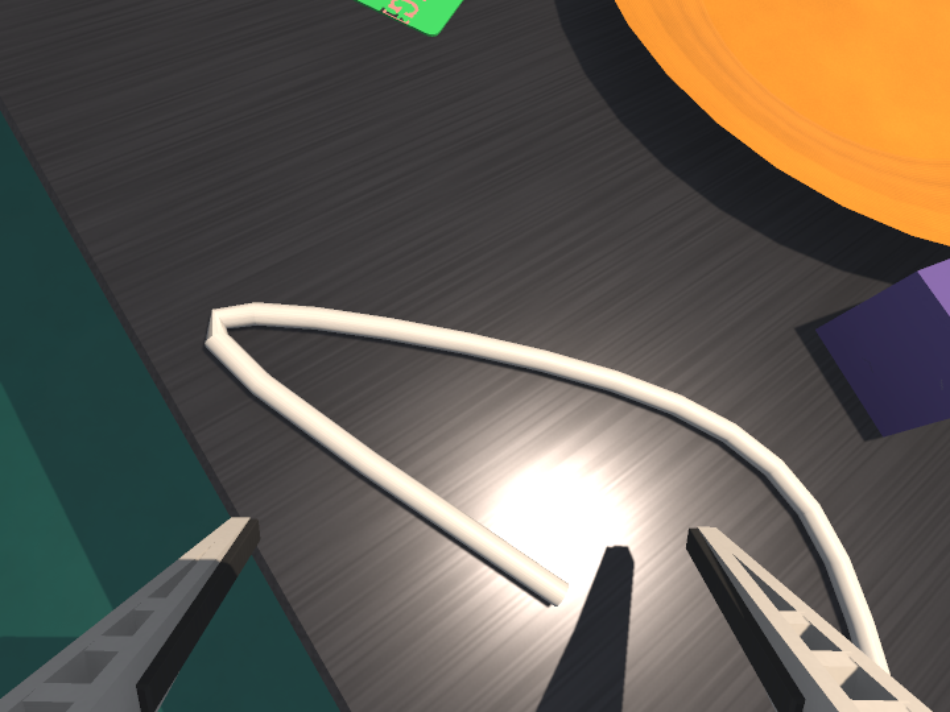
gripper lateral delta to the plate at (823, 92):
Right 12 centimeters.
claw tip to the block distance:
12 centimeters.
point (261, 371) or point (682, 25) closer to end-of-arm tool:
Point (261, 371).
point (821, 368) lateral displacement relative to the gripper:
Right 10 centimeters.
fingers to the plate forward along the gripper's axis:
12 centimeters.
